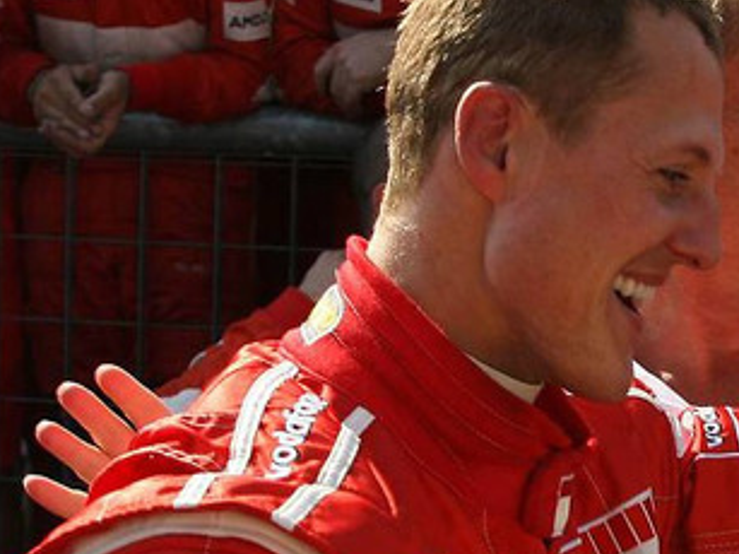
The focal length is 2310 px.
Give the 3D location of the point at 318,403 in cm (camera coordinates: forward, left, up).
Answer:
(202, 4, -11)

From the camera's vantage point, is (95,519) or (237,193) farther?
(237,193)

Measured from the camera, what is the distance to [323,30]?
540cm

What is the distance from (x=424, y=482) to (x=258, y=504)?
0.64 feet

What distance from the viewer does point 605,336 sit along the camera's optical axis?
208 centimetres

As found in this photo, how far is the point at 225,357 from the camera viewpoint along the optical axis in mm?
4404

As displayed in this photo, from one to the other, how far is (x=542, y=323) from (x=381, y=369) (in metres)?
0.15

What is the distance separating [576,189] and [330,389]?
0.92ft

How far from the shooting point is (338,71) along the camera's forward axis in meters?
4.91

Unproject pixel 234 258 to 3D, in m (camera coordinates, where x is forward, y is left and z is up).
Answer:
(4.96, 0.29, 0.04)

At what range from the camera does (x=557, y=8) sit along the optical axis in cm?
205

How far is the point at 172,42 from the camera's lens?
540 centimetres

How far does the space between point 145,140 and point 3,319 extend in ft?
1.69

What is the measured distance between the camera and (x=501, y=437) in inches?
80.8

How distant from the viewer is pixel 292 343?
6.98 feet

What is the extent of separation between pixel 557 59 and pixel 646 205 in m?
0.15

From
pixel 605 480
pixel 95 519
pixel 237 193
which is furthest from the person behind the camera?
pixel 237 193

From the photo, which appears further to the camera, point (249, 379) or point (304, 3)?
point (304, 3)

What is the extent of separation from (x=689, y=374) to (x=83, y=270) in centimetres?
214

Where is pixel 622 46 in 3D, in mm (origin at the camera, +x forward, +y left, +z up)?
(2060, -225, 205)

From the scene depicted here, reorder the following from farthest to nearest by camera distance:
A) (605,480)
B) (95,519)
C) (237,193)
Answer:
1. (237,193)
2. (605,480)
3. (95,519)

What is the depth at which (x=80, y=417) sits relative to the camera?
2.65 m
